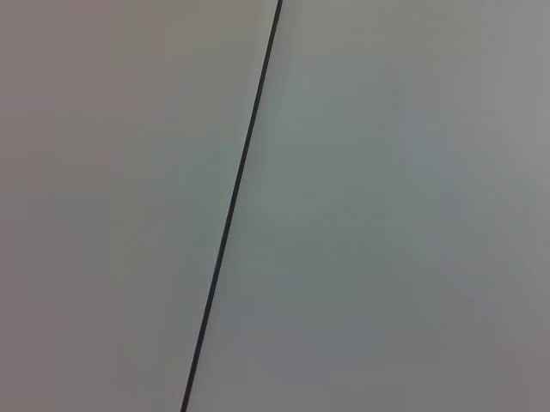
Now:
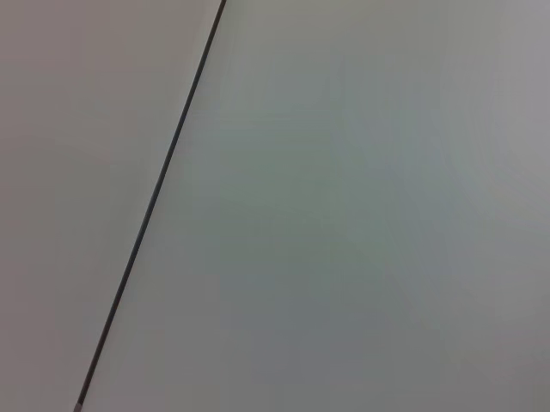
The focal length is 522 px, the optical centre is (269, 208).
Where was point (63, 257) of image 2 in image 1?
[148, 298]
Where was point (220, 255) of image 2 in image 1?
[298, 281]
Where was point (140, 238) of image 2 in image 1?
[218, 271]
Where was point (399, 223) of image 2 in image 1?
[480, 232]
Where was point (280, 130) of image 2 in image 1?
[344, 150]
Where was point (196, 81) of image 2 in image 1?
[255, 111]
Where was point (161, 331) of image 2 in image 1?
[249, 363]
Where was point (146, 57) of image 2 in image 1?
[206, 94]
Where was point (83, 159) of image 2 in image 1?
[158, 201]
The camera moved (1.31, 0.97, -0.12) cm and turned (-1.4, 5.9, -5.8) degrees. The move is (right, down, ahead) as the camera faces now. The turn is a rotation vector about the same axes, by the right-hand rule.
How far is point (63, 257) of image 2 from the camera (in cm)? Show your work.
Same point in image 1: (148, 298)
Lens distortion: small
With the camera's turn undone = (148, 298) rotated by (1.4, -5.9, 5.8) degrees = (82, 272)
Shift in x = 82 - 63 = 19 px
Pixels from centre = 82 - 269 = -187 px
Depth = (focal length * move right - pixels from centre * move ahead) / shift = (522 * 1.31 - (-187) * (-0.12)) / 19 = (683.82 - 22.44) / 19 = 661.38 / 19 = 34.8 cm
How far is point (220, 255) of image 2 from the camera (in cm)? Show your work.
Same point in image 1: (298, 281)
Lens distortion: small
With the camera's turn undone = (298, 281) rotated by (1.4, -5.9, 5.8) degrees = (237, 268)
Shift in x = 237 - 220 = 17 px
Pixels from centre = 237 - 269 = -32 px
Depth = (focal length * move right - pixels from centre * move ahead) / shift = (522 * 1.31 - (-32) * (-0.12)) / 17 = (683.82 - 3.84) / 17 = 679.98 / 17 = 40.0 cm
